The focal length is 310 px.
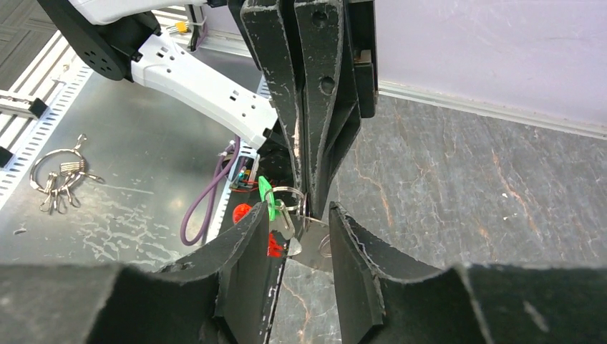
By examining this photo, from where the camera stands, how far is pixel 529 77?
65.2 cm

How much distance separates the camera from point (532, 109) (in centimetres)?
71.6

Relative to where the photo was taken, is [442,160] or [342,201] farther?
[442,160]

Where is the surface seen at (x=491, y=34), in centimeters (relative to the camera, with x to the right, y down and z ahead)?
(36.1, -26.5, 58.5)

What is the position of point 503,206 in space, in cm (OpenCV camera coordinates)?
(37.4, 6.2, 57.0)

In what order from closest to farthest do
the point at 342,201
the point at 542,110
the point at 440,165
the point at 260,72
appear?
1. the point at 342,201
2. the point at 440,165
3. the point at 260,72
4. the point at 542,110

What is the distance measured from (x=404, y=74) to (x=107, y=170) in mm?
641

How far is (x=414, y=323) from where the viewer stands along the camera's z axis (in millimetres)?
46

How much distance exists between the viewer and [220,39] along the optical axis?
2.287 feet

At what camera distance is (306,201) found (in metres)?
0.183

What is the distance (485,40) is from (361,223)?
43.4 cm

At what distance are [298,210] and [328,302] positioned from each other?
1.130 ft

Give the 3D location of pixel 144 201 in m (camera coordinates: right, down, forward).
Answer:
(-0.264, 0.048, 0.518)

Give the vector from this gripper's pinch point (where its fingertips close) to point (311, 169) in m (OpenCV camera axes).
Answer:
(0.007, -0.019, 0.029)

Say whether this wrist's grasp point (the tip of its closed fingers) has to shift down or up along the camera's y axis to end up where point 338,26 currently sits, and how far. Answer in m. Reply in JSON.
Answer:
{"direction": "up", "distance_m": 0.085}

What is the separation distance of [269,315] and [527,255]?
451 millimetres

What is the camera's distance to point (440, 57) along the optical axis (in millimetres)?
652

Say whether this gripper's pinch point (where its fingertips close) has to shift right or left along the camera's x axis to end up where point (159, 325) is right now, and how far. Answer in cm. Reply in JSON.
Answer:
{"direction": "left", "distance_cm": 1.8}

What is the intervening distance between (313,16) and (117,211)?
498 millimetres

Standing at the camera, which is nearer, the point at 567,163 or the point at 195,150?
the point at 195,150

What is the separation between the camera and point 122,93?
2.007ft

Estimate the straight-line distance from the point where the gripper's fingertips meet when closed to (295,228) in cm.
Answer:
4.0

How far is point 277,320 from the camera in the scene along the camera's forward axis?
1.504ft

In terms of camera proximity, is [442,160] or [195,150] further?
[442,160]

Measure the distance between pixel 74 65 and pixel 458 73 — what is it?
0.813 m

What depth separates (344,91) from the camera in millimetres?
192

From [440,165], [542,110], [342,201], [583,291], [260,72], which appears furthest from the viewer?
[542,110]
